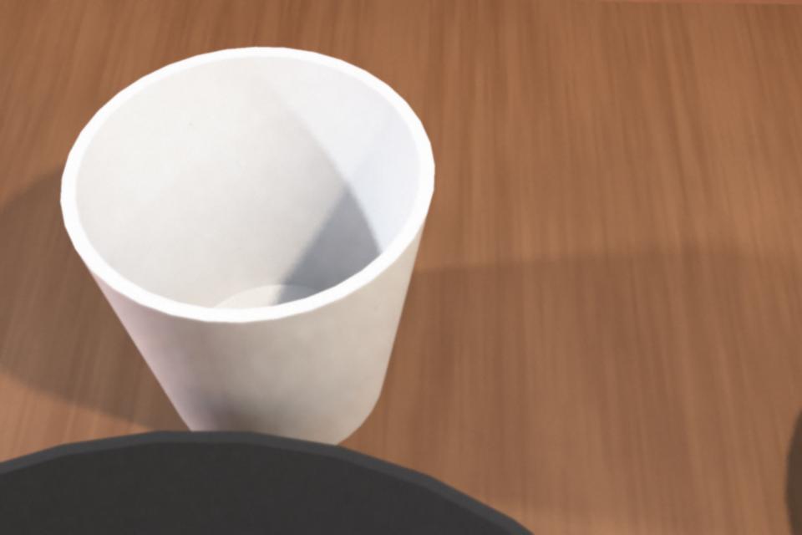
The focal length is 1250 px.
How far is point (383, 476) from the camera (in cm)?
27.6
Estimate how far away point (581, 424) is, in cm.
33.5
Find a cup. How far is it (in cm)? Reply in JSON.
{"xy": [256, 229], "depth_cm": 34.6}
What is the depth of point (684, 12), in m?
0.440
